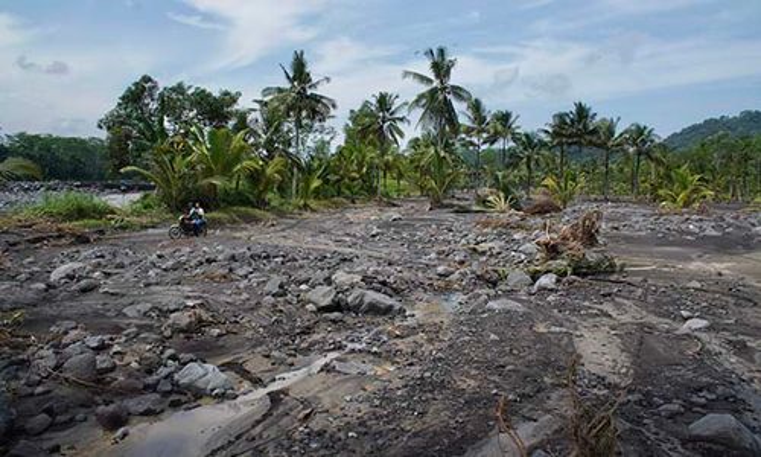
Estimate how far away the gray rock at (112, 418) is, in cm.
698.4
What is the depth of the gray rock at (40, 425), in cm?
671.7
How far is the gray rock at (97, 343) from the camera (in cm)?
882.8
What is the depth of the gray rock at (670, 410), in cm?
720.7
